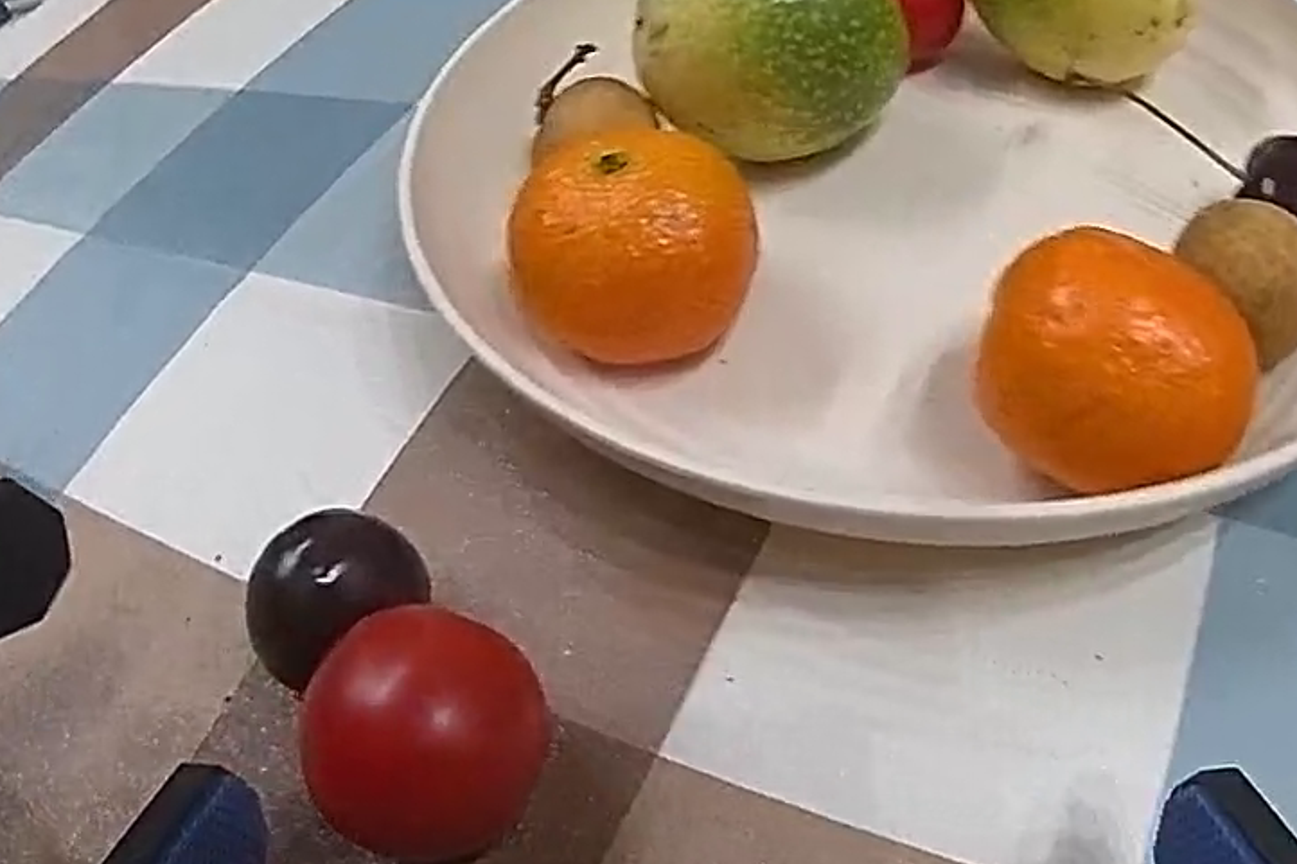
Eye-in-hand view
In a right-to-left scan of the image, is the red tomato seen at (421, 724) met before or after the midpoint?
A. before
B. after
-> B
Using top-left origin pixel coordinates, which of the red tomato seen at (421, 724) or the dark cherry seen at (331, 570) has the minimum vertical coordinate?
A. the red tomato
B. the dark cherry
-> B
